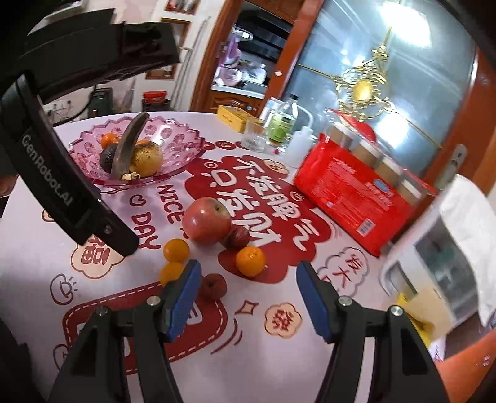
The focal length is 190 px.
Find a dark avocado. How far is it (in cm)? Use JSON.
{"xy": [107, 154], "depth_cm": 25.4}
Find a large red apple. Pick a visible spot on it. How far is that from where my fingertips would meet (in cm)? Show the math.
Where the fingertips would meet: pixel (250, 265), depth ≈ 12.9 cm
Large red apple: pixel (205, 220), depth ≈ 23.7 cm
Forward = object depth - fingertip depth = 23.7 - 12.9 = 10.8 cm
Right of the fingertips ≈ -5.6 cm
Down from the fingertips ≈ -2.8 cm
Distance = sqrt(forward^2 + right^2 + down^2) = sqrt(10.8^2 + (-5.6)^2 + (-2.8)^2) = 12.5 cm
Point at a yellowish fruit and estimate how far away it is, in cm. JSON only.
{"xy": [176, 249], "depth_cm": 21.6}
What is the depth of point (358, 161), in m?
0.340
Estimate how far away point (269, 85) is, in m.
0.674
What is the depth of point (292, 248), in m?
0.320
